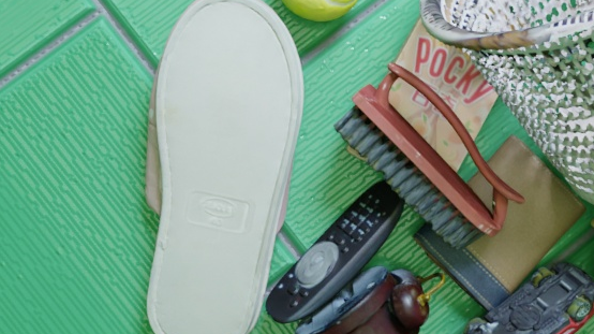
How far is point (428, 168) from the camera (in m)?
0.689
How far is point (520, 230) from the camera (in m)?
0.753
